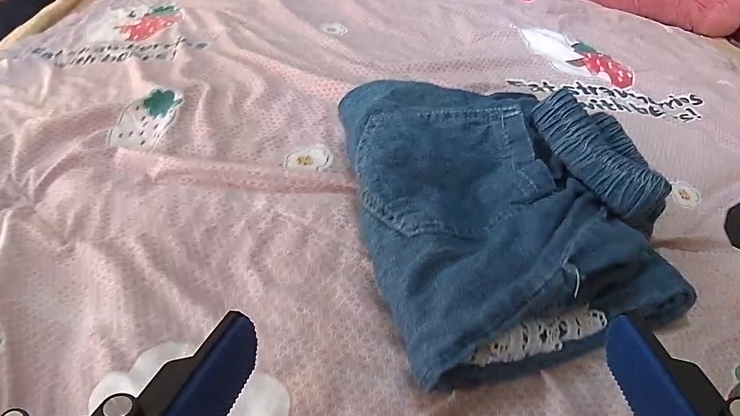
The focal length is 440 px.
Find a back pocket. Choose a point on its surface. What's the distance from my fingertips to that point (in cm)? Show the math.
Where the fingertips would meet: at (426, 312), depth: about 13.1 cm
Back pocket: at (450, 170), depth: about 24.9 cm
Ahead = object depth - fingertip depth = 24.9 - 13.1 = 11.8 cm
Right of the fingertips: about 1.3 cm
Down from the fingertips: about -5.1 cm
Distance = sqrt(ahead^2 + right^2 + down^2) = sqrt(11.8^2 + 1.3^2 + (-5.1)^2) = 12.9 cm
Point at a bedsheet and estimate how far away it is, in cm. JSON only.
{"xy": [136, 173], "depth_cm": 25.7}
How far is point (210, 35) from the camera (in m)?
0.427
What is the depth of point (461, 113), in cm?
27.8
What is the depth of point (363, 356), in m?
0.192
